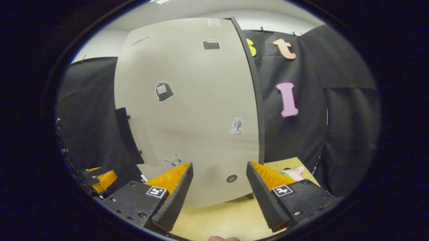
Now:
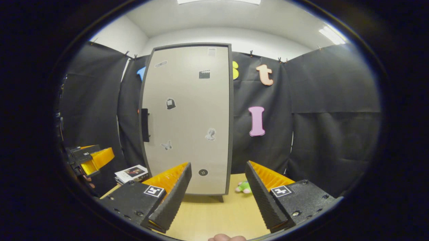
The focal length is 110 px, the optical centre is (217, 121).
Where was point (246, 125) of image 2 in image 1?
[276, 105]
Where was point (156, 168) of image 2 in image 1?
hidden
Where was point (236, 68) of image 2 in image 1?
[252, 45]
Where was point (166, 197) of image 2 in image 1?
on the gripper
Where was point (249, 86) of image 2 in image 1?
[271, 61]
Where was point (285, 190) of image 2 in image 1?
on the gripper
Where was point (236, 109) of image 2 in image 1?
[262, 87]
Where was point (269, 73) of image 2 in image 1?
[289, 47]
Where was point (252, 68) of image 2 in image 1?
[268, 43]
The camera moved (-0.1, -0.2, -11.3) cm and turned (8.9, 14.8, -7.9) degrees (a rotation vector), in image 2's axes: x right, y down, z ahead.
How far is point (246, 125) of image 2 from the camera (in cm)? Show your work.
In image 1: (276, 105)
Lens distortion: too large to triangulate
Depth by eye ≈ 97.5 cm
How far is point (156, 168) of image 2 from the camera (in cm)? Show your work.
In image 1: hidden, so can't triangulate
Depth by eye ≈ 35.3 cm
